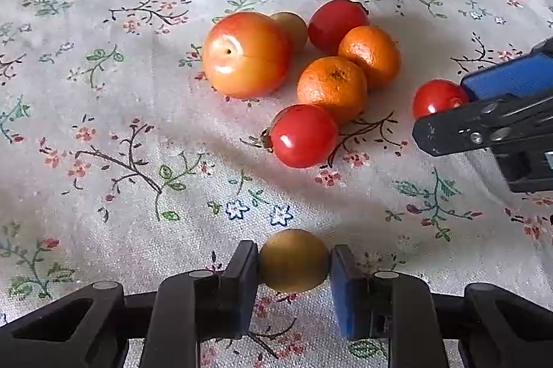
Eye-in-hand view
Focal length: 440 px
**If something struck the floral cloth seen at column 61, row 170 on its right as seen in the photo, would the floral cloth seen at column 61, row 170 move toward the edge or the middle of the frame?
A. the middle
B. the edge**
B

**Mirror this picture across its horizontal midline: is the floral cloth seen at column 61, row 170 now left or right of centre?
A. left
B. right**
A

